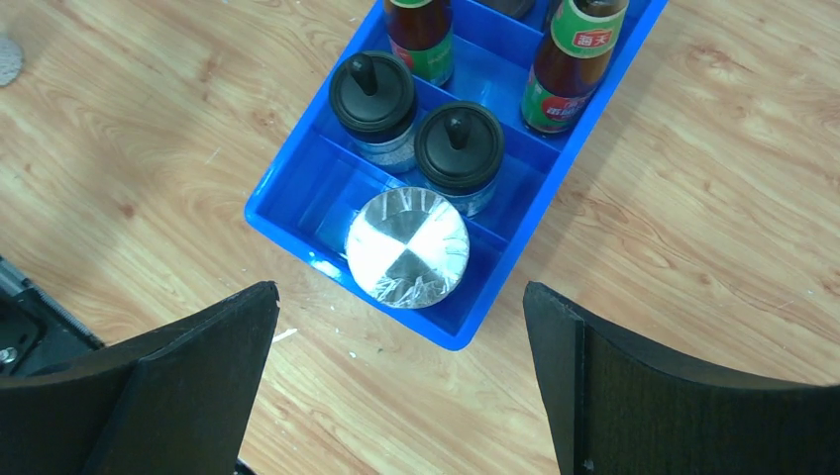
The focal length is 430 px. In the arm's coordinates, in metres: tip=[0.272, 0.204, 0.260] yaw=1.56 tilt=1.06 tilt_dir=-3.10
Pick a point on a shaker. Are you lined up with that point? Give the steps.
Shaker: pixel (406, 247)
Spot straight below the gripper: (420, 300)
Gap right in the picture ~ -0.008 m
Gap up in the picture ~ 0.029 m
Picture right, in the arm's axes = (cos(yaw), sin(yaw)) = (cos(1.56), sin(1.56)) = (0.011, 1.000)
Picture up, in the arm's axes = (-sin(yaw), cos(yaw)) = (-1.000, 0.011)
Move = gap right * picture right + gap up * picture up = -0.008 * (0.011, 1.000) + 0.029 * (-1.000, 0.011) = (-0.029, -0.008) m
New position = tip + move = (0.272, 0.204) + (-0.029, -0.008) = (0.243, 0.196) m
Length of the move = sqrt((-0.029)**2 + (-0.008)**2) = 0.030 m
Lined up (within 0.02 m)? 0.030 >= 0.02, so no
